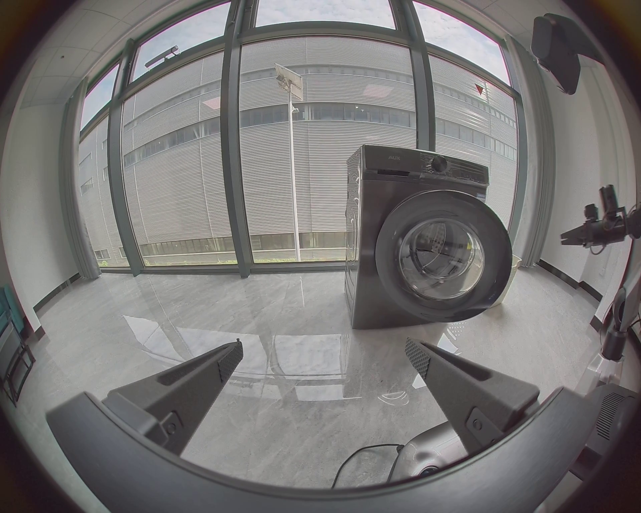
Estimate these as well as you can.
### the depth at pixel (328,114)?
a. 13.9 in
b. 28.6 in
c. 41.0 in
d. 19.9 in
c

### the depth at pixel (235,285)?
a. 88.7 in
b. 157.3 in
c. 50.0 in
c

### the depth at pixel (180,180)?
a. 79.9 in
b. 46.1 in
b

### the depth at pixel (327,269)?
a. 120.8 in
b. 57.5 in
b

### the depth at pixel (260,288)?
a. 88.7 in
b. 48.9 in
b

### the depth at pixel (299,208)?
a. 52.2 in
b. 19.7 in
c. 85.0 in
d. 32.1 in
a

